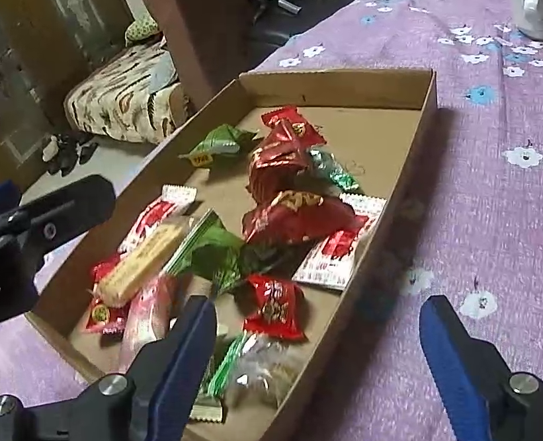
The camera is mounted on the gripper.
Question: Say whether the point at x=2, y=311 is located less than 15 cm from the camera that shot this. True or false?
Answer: True.

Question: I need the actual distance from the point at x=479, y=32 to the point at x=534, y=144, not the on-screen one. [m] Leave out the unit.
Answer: 0.212

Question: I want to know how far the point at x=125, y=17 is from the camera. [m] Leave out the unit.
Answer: 2.977

